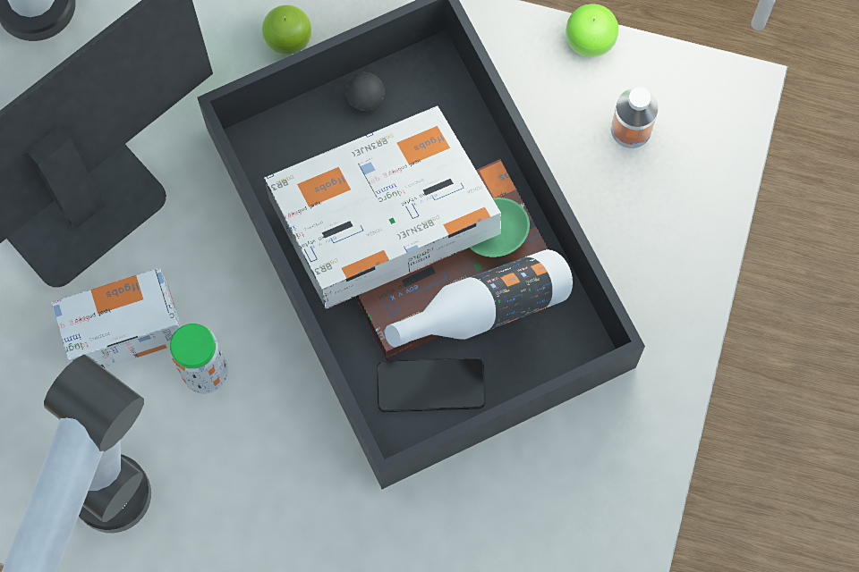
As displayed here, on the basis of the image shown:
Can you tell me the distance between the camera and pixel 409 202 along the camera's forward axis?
2.62 m

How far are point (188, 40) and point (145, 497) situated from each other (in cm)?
62.9

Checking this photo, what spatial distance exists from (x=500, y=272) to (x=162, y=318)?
472 millimetres

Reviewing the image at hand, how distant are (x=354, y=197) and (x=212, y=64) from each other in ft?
1.16

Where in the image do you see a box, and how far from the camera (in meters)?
(118,319), 2.604 meters

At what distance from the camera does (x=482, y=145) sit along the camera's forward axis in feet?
9.10

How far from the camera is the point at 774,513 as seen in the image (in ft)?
11.15

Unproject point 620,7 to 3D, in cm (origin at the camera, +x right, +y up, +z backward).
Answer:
(37.3, 54.4, -368.5)

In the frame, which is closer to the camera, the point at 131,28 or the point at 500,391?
the point at 131,28

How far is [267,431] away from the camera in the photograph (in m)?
2.65

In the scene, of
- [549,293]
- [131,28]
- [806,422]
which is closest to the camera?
[131,28]

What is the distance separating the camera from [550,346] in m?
2.69

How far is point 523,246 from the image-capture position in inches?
105.34

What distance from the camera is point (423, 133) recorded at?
2680 millimetres

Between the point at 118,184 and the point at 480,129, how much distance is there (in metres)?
0.54

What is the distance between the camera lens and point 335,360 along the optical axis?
256.0cm

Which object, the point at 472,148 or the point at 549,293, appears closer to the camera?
the point at 549,293

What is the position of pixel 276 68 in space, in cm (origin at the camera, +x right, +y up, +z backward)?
(-21.7, 31.0, -268.3)
